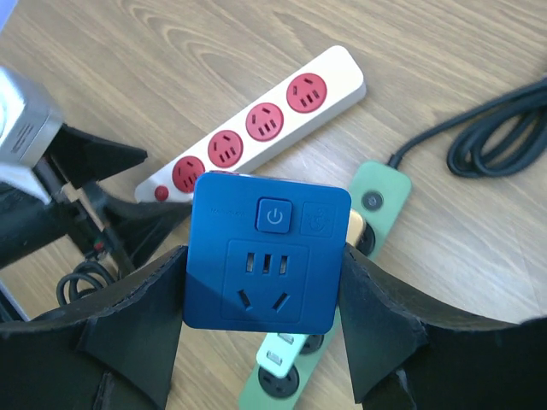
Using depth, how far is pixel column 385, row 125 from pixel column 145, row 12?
31.0 cm
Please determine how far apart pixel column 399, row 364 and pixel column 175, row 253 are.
8.8 cm
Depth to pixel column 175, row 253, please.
13.0 cm
